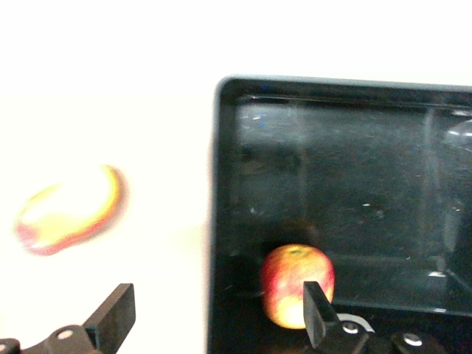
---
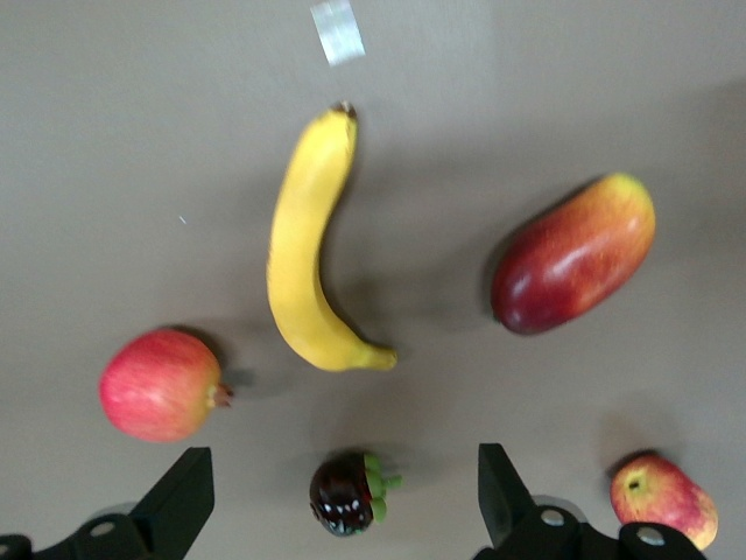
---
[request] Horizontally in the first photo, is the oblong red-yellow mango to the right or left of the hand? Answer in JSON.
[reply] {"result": "left"}
